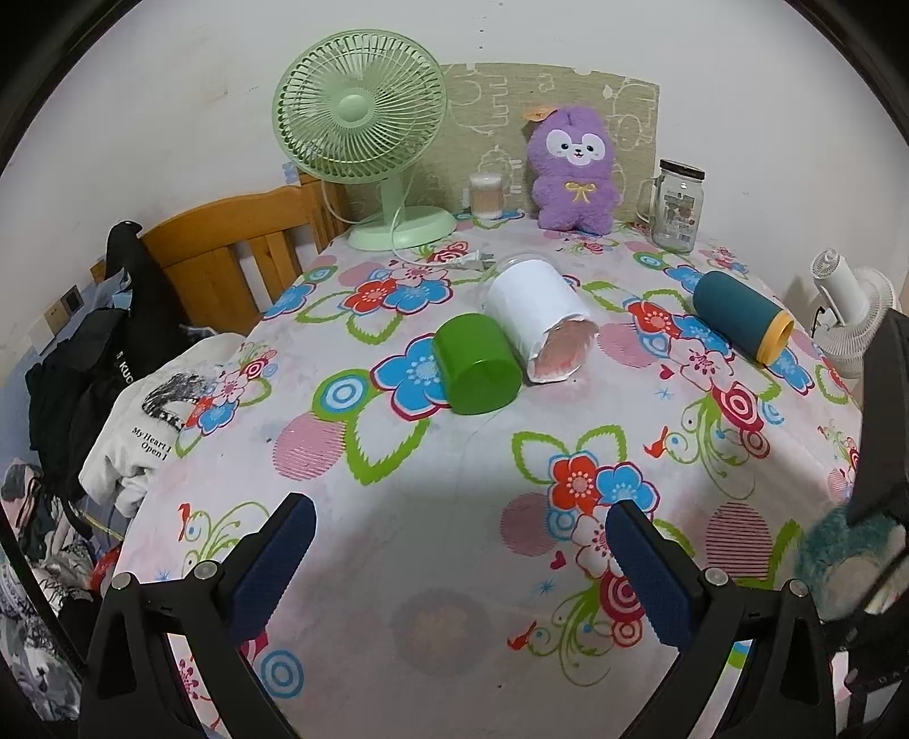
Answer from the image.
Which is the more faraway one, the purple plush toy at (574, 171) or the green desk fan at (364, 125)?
Comparing how far the purple plush toy at (574, 171) and the green desk fan at (364, 125) are from the camera, the farther is the purple plush toy.
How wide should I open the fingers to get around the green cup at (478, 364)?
The real-world width of the green cup at (478, 364) is close to 4.9 centimeters.
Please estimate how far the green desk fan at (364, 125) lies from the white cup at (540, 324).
The distance from the green desk fan at (364, 125) to the white cup at (540, 324) is 33.7 centimeters.
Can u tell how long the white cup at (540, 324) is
The length of the white cup at (540, 324) is about 9.8 centimeters.
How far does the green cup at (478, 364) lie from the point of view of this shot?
The image puts the green cup at (478, 364) at a depth of 21.2 centimeters.
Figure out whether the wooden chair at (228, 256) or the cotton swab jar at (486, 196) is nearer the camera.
Between the cotton swab jar at (486, 196) and the wooden chair at (228, 256), the one that comes first in depth is the cotton swab jar.
